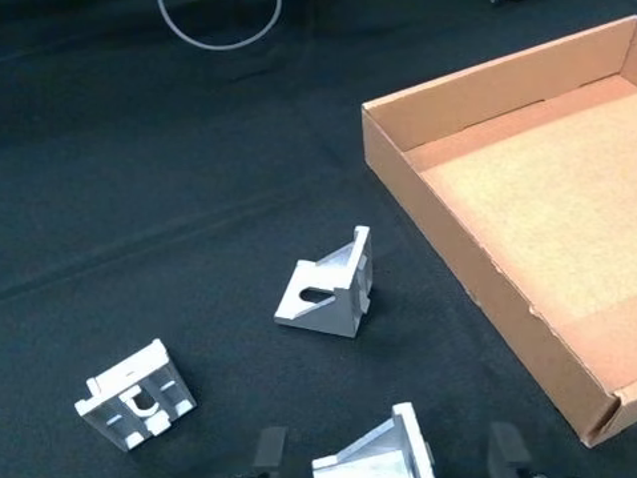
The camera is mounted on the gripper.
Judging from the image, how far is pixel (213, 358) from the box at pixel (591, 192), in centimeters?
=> Approx. 22.0 centimetres.
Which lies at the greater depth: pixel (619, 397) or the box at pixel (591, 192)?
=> The box at pixel (591, 192).
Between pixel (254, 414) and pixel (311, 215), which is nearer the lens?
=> Pixel (254, 414).
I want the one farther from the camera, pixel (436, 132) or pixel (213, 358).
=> Pixel (436, 132).
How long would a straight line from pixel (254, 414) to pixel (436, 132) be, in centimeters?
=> Approx. 20.0 centimetres.
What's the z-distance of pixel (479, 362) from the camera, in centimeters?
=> Approx. 22.4 centimetres.
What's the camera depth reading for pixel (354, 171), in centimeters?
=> Approx. 31.6 centimetres.
